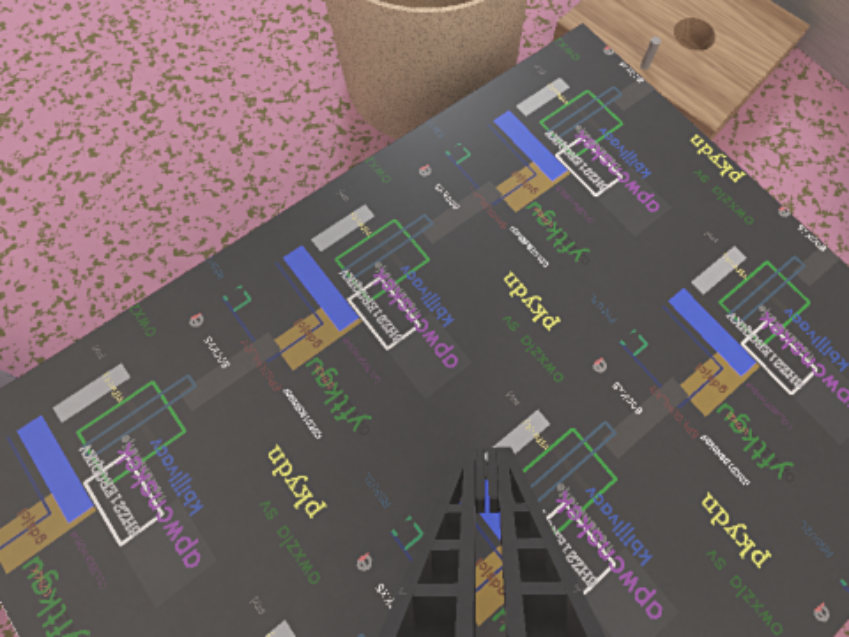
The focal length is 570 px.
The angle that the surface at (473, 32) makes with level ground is 90 degrees.
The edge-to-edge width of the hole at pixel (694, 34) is 2.1 cm.
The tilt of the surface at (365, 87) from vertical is 1 degree.
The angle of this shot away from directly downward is 20 degrees.
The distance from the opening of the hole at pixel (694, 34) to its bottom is 1.4 cm.
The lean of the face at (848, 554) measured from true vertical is 90 degrees.
